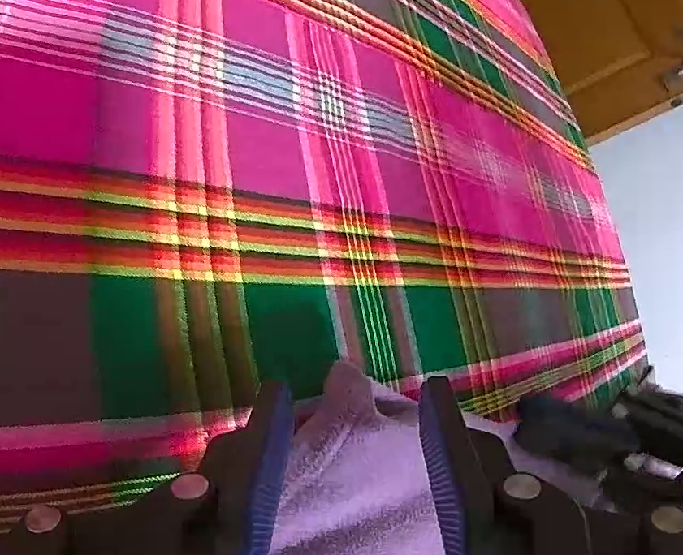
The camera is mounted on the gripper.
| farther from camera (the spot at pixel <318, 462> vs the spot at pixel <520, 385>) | The spot at pixel <520, 385> |
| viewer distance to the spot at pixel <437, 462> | 9.9cm |
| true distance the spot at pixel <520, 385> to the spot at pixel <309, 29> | 20.8cm |
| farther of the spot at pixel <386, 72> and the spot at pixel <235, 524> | The spot at pixel <386, 72> |
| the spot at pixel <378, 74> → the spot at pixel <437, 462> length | 20.1cm |
